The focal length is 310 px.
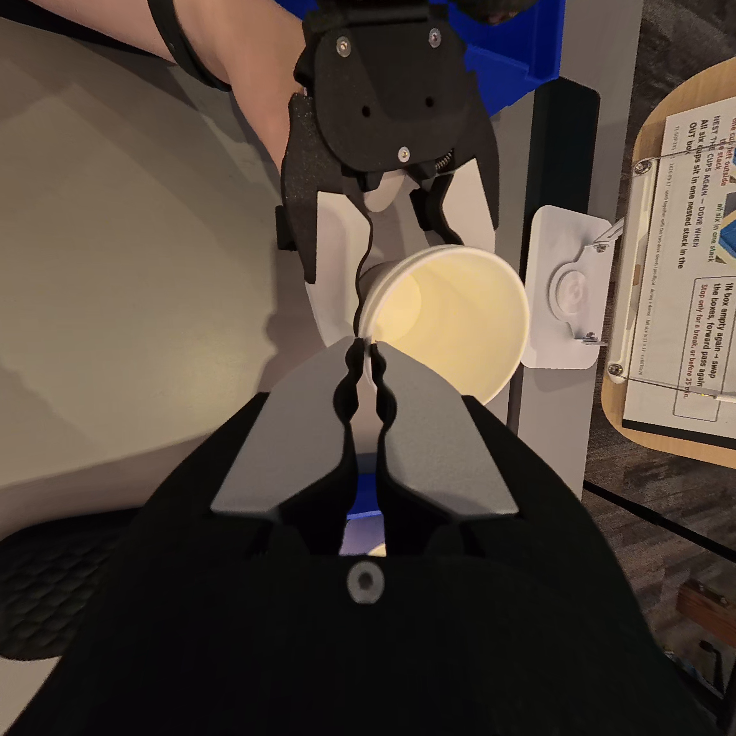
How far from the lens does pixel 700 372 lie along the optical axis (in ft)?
0.91

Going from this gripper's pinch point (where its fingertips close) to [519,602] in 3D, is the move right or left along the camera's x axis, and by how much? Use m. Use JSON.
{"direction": "right", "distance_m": 0.023}

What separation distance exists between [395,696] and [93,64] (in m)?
0.43

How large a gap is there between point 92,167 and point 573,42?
0.59 meters

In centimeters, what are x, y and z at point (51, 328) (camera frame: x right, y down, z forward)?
(-27.4, -3.4, 26.8)

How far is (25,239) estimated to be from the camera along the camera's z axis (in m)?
0.26

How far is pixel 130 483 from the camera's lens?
0.990 feet

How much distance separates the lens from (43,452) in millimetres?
276

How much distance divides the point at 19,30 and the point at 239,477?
41.0 centimetres

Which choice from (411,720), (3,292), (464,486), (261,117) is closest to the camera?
(411,720)

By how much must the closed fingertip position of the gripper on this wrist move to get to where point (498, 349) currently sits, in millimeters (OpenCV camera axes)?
(74, -1, 31)

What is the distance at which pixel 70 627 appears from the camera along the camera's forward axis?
282 mm

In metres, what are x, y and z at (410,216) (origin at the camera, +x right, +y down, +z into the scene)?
(0.050, -0.179, 0.364)

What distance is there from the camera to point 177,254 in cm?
29.1

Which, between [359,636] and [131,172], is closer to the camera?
[359,636]

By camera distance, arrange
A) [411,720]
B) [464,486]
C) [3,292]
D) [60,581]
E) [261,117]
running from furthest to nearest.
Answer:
[60,581]
[3,292]
[261,117]
[464,486]
[411,720]

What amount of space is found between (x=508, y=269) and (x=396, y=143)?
7.6 cm

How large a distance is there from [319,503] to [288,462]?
0.040 ft

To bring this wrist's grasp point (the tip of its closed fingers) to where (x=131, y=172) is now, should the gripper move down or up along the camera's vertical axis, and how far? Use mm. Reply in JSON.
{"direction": "up", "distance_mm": 163}

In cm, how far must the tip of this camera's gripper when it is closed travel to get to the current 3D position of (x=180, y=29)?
20.4

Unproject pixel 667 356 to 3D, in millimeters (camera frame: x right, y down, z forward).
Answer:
(282, -11, 291)

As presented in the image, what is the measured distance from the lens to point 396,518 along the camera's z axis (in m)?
0.07

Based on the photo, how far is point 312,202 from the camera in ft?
0.45

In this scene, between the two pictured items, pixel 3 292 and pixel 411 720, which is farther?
pixel 3 292

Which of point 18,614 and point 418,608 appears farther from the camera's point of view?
point 18,614

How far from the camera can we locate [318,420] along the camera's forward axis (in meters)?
0.08

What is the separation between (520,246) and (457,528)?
17.94 inches
